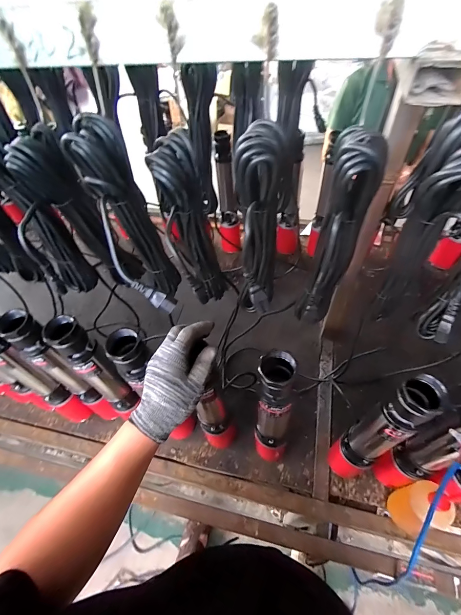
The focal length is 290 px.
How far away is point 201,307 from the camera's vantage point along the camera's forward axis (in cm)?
108.1

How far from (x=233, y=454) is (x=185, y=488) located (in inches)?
31.46

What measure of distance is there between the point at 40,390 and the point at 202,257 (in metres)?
0.500

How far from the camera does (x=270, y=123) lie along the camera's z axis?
35.5cm

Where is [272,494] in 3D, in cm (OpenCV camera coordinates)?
(10.0, 44.2, 69.7)

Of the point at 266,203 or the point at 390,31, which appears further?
the point at 266,203

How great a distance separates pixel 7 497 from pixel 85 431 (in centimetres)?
111.2

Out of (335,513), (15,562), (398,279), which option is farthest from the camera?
(335,513)

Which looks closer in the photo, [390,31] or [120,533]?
[390,31]

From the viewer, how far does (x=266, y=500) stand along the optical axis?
0.696 m

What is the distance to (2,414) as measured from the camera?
0.854 meters

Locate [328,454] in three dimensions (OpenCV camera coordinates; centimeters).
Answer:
(24.3, 36.5, 73.3)

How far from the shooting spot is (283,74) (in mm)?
563

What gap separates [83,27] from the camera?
0.335 m

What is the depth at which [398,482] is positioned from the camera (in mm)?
685

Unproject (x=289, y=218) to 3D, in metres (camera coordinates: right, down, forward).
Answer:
(0.202, -0.305, 1.006)

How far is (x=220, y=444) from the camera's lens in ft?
2.523

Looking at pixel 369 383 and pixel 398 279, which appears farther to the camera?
pixel 369 383

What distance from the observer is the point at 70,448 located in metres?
0.801

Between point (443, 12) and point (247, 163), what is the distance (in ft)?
0.707

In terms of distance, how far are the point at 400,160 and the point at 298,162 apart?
436 millimetres

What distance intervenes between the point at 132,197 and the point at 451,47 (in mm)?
407

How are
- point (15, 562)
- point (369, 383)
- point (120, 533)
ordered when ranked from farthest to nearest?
point (120, 533) → point (369, 383) → point (15, 562)
